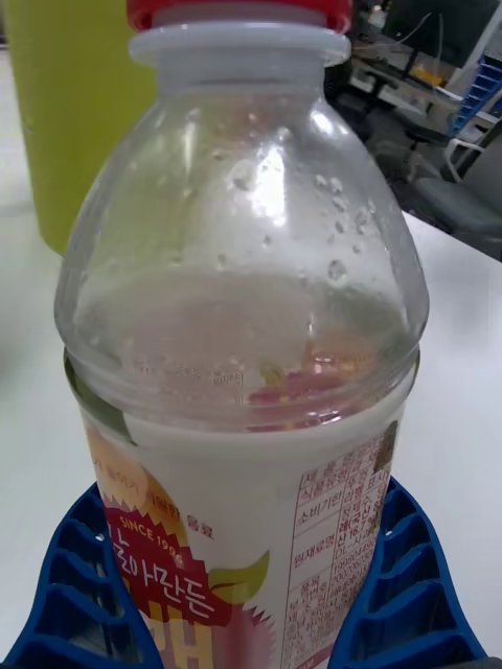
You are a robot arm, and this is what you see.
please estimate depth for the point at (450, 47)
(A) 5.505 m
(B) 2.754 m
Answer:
(B)
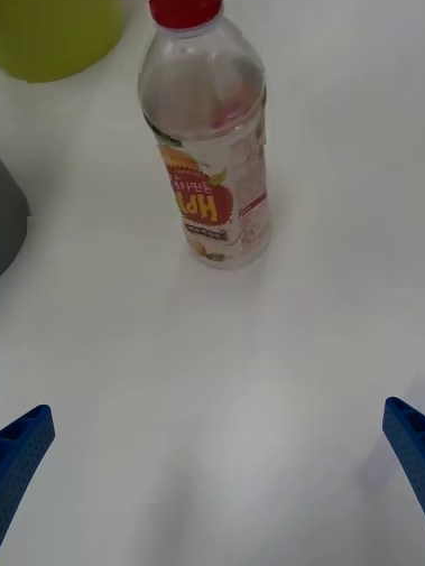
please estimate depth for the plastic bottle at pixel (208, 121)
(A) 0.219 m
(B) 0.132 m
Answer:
(A)
